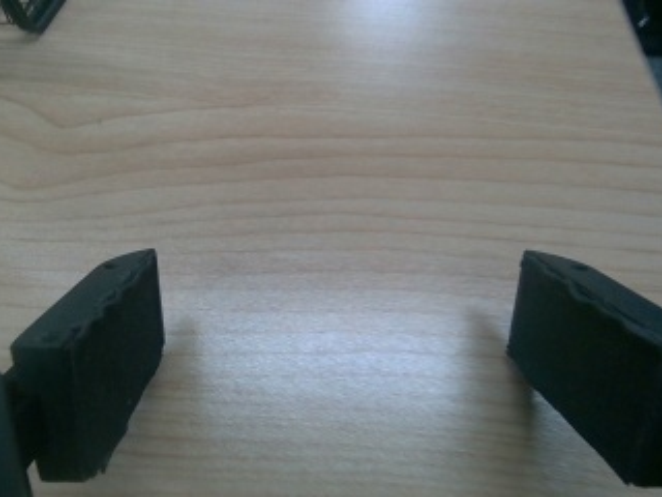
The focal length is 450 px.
Query: Checking: how far is the spot at (629, 119) from my camera right now (centimeters)? Number only.
Result: 15.2
Query: Determine whether the spot at (108, 156) or the spot at (423, 450) is closer to the camera.
Result: spot at (423, 450)
Query: Is it the case that the spot at (224, 114) lies farther from the camera than the spot at (410, 413)?
Result: yes
Query: Checking: how far is the spot at (313, 177) from my camera right now (centimeters)? Number only.
Result: 13.3
Query: So how far away from us is the spot at (476, 164) in this picture (centimeters)? Number only.
Result: 13.9
